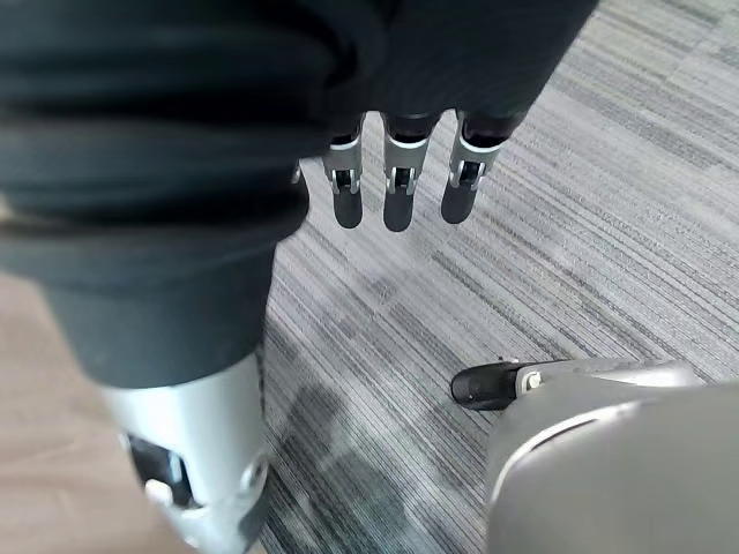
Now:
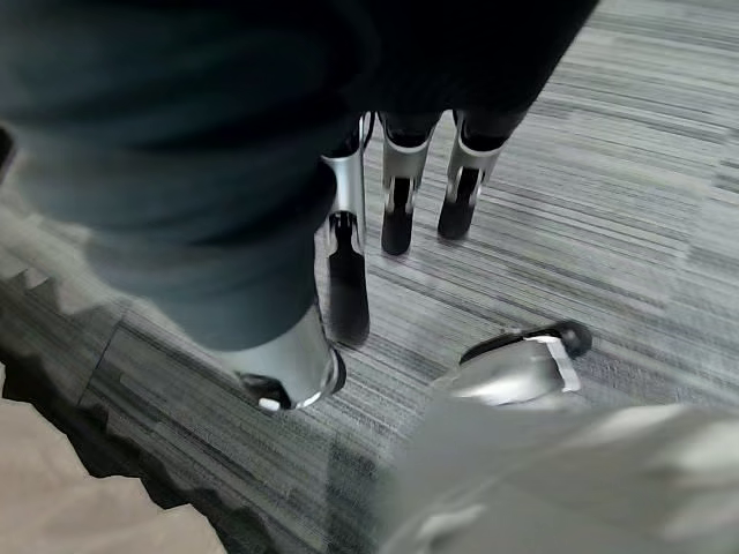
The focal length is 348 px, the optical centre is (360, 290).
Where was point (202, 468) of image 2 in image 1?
hidden
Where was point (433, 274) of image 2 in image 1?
[499, 282]
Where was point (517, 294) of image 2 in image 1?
[581, 333]
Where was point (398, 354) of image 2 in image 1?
[435, 349]
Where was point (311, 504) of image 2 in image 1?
[302, 456]
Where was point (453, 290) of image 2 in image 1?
[514, 305]
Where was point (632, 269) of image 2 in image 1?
[714, 350]
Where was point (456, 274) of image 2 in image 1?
[523, 290]
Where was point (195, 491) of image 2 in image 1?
hidden
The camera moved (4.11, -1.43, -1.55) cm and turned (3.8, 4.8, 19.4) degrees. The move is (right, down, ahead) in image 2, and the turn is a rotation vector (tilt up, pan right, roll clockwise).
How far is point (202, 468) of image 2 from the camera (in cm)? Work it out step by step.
Match in image 1: hidden, so can't triangulate
Estimated depth ≈ 61.6 cm
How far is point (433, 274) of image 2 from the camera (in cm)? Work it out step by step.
Match in image 1: (499, 282)
Lens distortion: small
Corrected for the turn = (499, 282) rotated by (-3.8, -4.8, -19.4) degrees = (460, 265)
Parallax in x = 460 - 433 = 27 px
Pixels from centre = 460 - 360 = 100 px
Depth = (focal length · move right - pixels from centre · move ahead) / parallax = (348 · 4.11 - 100 · (-1.55)) / 27 = (1430.28 - (-155)) / 27 = 1585.28 / 27 = 58.7 cm
